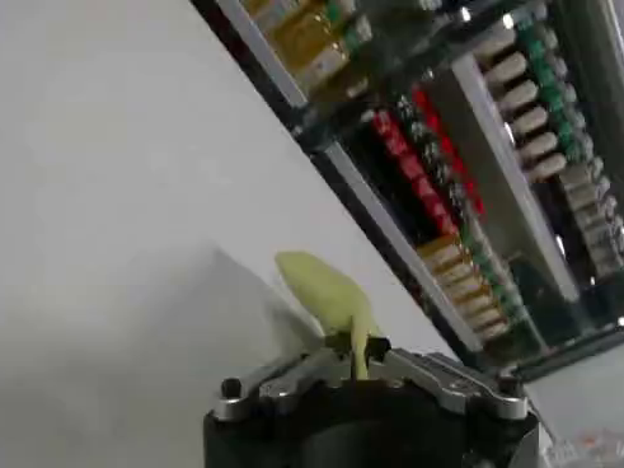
pixel (586, 97) distance from lens (metres)	1.212
pixel (154, 104) depth estimate (metres)	0.282
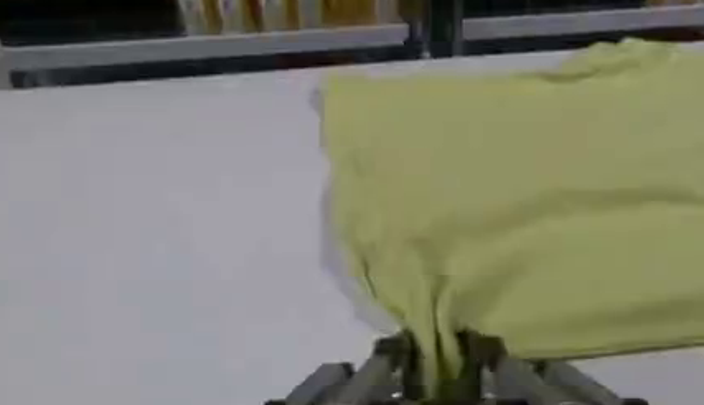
pixel (652, 325) distance from lens (metres)	0.218
pixel (627, 361) depth estimate (metres)	0.208
